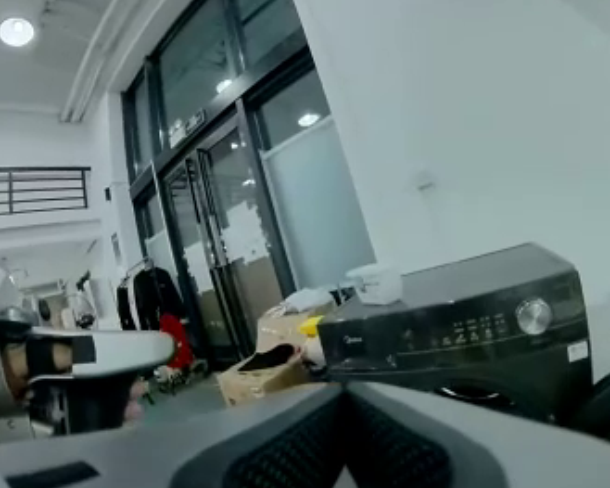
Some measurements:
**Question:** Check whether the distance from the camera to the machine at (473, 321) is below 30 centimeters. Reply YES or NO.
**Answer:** NO.

